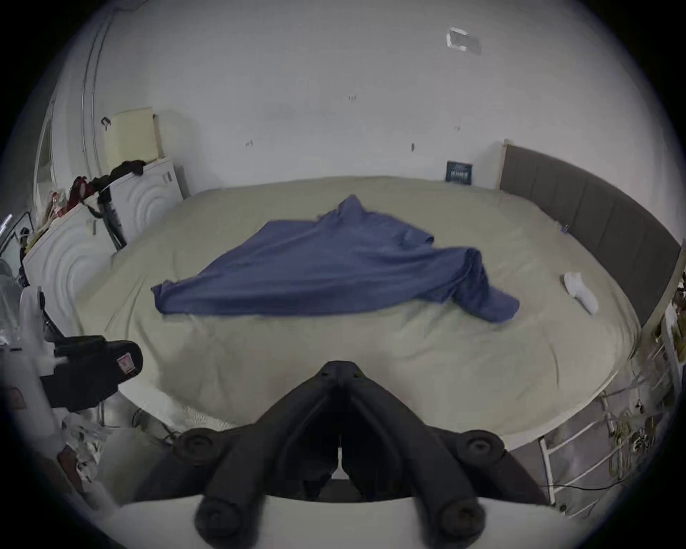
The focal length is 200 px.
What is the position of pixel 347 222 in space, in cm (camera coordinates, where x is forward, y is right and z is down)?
(48.8, 1.1, -12.8)

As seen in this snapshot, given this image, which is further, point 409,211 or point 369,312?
point 409,211

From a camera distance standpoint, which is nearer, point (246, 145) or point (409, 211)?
point (409, 211)

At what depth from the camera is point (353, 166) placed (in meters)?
1.072

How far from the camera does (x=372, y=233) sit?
0.446 meters

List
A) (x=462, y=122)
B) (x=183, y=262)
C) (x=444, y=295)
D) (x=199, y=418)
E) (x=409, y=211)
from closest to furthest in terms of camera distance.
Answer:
(x=199, y=418), (x=444, y=295), (x=183, y=262), (x=409, y=211), (x=462, y=122)

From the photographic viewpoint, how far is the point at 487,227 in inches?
19.71

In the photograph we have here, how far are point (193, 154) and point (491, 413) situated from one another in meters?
1.835

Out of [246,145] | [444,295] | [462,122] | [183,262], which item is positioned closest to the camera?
[444,295]

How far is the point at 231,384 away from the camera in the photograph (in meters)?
0.208

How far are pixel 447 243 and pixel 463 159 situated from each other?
3.094ft

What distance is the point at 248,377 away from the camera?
0.216 m

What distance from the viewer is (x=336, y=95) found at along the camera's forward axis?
82.2cm

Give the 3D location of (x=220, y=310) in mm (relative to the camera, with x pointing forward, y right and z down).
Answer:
(300, -206, 59)

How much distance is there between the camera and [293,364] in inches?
9.23

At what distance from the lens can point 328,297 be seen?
0.309 metres

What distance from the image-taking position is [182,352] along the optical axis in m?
0.236

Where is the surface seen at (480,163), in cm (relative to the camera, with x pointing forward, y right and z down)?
(95.0, 85.0, -69.1)

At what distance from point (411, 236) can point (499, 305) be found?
23.7cm

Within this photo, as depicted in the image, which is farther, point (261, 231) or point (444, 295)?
point (261, 231)

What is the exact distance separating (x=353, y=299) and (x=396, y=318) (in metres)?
0.071

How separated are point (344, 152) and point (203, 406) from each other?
122.5 cm

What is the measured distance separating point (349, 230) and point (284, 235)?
0.513ft
